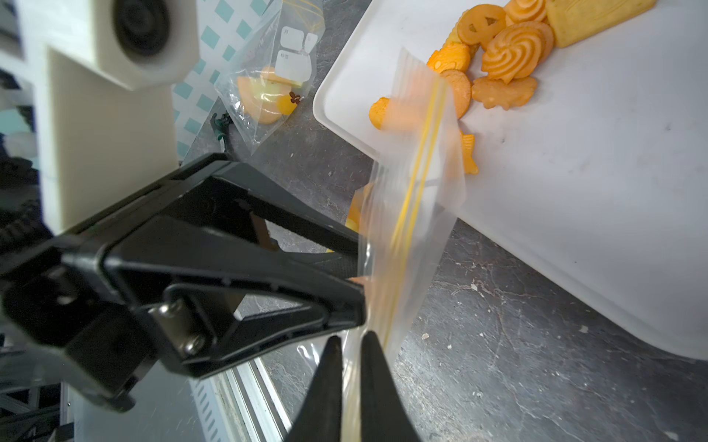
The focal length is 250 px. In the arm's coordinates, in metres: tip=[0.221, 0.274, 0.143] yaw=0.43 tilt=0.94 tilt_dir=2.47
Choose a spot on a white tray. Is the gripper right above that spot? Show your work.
White tray: at (588, 189)
Where the gripper would land: (434, 331)
Gap right in the image ≈ 0.115 m
Gap up in the image ≈ 0.088 m
Image right, in the arm's axes = (cos(yaw), sin(yaw)) = (cos(0.43), sin(0.43)) = (0.909, 0.417)
Image up, in the arm's axes = (-sin(yaw), cos(yaw)) = (-0.417, 0.909)
Move = gap right * image right + gap up * image up = 0.115 * (0.909, 0.417) + 0.088 * (-0.417, 0.909) = (0.068, 0.128) m
New position = tip + move = (0.221, 0.274) + (0.068, 0.128) = (0.289, 0.402) m
Length of the move = sqrt(0.068^2 + 0.128^2) = 0.145 m
Lined up (within 0.02 m)? 0.145 >= 0.02, so no
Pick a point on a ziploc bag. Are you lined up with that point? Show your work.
Ziploc bag: at (266, 81)
Where the gripper would land: (434, 331)
Gap right in the image ≈ -0.156 m
Gap up in the image ≈ 0.261 m
Image right, in the arm's axes = (cos(yaw), sin(yaw)) = (cos(0.43), sin(0.43)) = (0.909, 0.417)
Image up, in the arm's axes = (-sin(yaw), cos(yaw)) = (-0.417, 0.909)
Move = gap right * image right + gap up * image up = -0.156 * (0.909, 0.417) + 0.261 * (-0.417, 0.909) = (-0.251, 0.172) m
New position = tip + move = (0.221, 0.274) + (-0.251, 0.172) = (-0.030, 0.446) m
Length of the move = sqrt((-0.251)^2 + 0.172^2) = 0.304 m
Lined up (within 0.02 m)? 0.304 >= 0.02, so no
